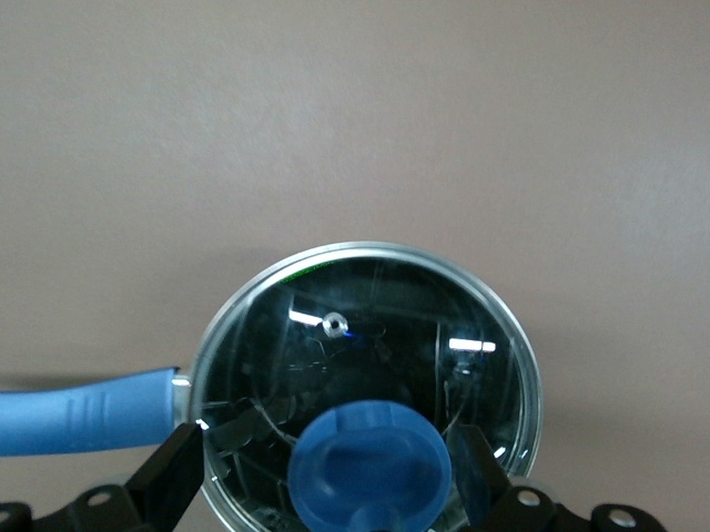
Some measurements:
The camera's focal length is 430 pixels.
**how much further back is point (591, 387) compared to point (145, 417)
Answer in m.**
Close to 0.090m.

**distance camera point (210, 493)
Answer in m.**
Approximately 0.207m.

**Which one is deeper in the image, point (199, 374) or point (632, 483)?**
Looks like point (632, 483).

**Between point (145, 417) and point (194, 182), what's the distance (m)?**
My estimate is 0.146m.

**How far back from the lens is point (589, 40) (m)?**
Its depth is about 0.279m.

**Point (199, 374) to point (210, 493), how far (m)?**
They're about 0.060m apart.

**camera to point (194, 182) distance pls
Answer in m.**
Estimated at 0.278m.

